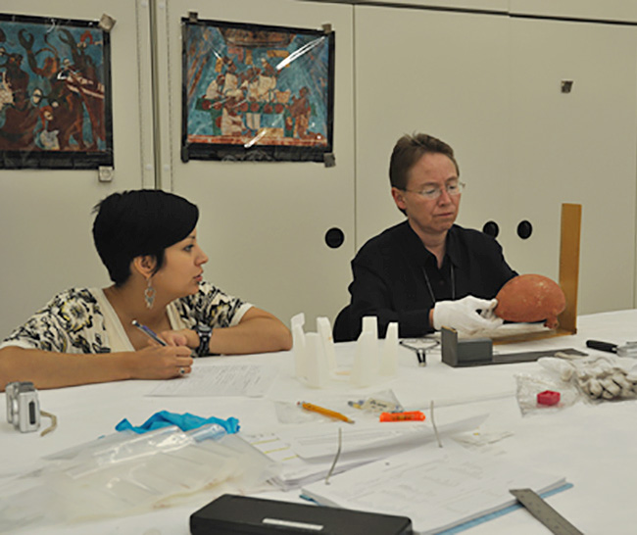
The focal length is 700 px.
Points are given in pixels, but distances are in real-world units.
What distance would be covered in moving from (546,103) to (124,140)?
1824 millimetres

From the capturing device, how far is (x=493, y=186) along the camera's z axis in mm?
3061

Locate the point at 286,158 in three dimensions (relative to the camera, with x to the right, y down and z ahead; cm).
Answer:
(-13, -43, 276)

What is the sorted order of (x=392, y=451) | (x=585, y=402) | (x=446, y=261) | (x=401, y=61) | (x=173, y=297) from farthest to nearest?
(x=401, y=61) > (x=446, y=261) > (x=173, y=297) > (x=585, y=402) > (x=392, y=451)

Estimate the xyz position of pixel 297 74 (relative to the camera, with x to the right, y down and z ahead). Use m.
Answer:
(-0.08, -0.75, 2.73)

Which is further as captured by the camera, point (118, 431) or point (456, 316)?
point (456, 316)

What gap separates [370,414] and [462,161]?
6.51ft

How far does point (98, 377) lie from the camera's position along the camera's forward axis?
1505 millimetres

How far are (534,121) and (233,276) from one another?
59.1 inches

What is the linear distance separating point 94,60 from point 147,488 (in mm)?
1949

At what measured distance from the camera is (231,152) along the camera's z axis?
268 centimetres

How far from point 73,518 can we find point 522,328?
4.71 ft

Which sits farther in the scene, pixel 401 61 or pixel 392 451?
pixel 401 61

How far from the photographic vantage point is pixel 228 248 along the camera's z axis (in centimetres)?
271

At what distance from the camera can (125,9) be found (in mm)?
2492

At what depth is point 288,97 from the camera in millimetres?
2732

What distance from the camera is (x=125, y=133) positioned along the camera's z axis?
2541 mm

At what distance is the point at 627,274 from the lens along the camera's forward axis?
11.0ft

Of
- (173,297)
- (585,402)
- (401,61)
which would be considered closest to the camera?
(585,402)

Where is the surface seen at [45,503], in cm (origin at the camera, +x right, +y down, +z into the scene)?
(-34, 30, 88)

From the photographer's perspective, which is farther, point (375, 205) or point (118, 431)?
point (375, 205)

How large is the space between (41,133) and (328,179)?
108cm

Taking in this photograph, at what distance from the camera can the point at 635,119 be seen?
332 cm
